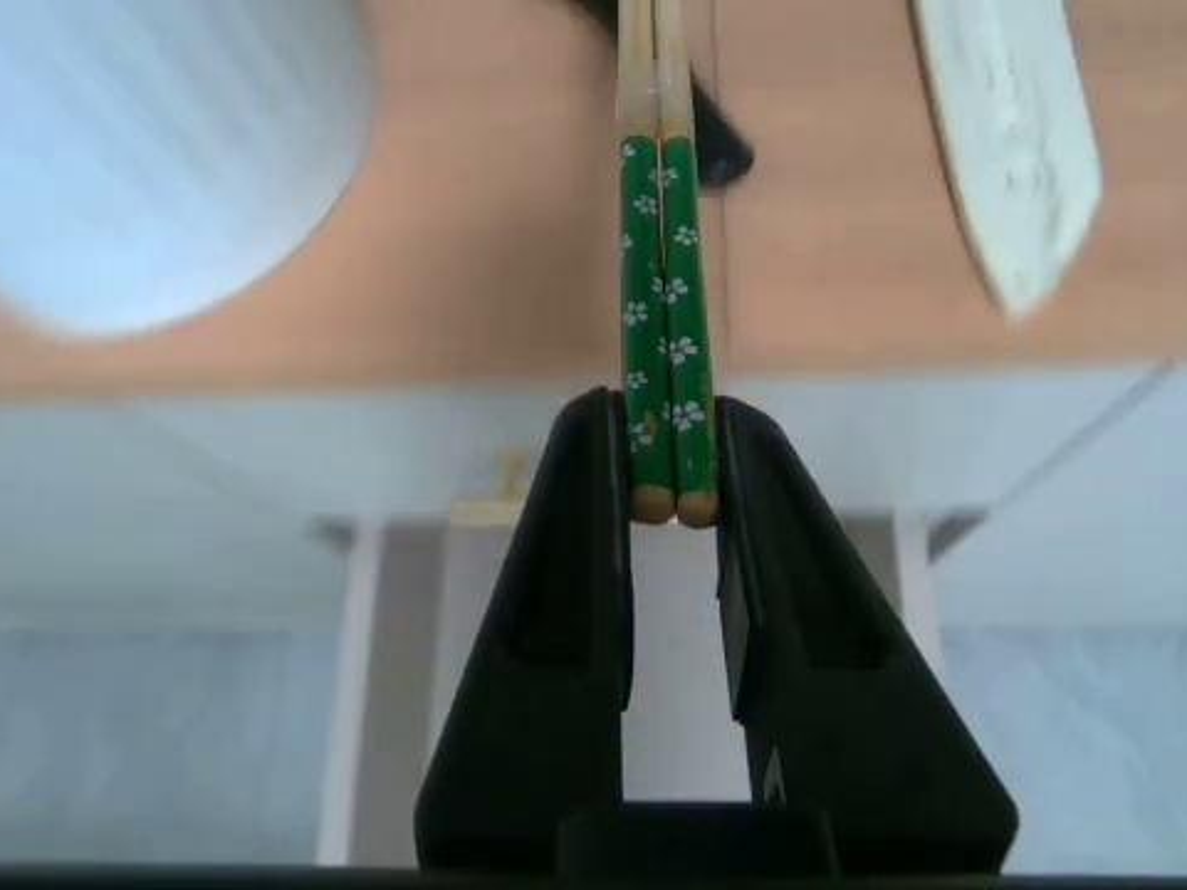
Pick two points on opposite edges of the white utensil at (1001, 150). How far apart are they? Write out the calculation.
Actual size ≈ 5.1 cm
Edge pixels: (946, 163), (1091, 131)
Apparent size = sqrt((1091 - 946)^2 + (163 - 131)^2) = 148 px
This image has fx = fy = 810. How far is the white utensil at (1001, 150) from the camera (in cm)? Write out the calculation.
Distance from the camera = focal length * actual size / apparent size = 810 * 5.1 / 148 = 27.9 cm
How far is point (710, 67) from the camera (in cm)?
31.6
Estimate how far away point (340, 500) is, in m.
0.46
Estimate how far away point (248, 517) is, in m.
0.49
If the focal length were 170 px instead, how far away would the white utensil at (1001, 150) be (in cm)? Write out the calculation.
Distance from the camera = focal length * actual size / apparent size = 170 * 5.1 / 148 = 5.9 cm
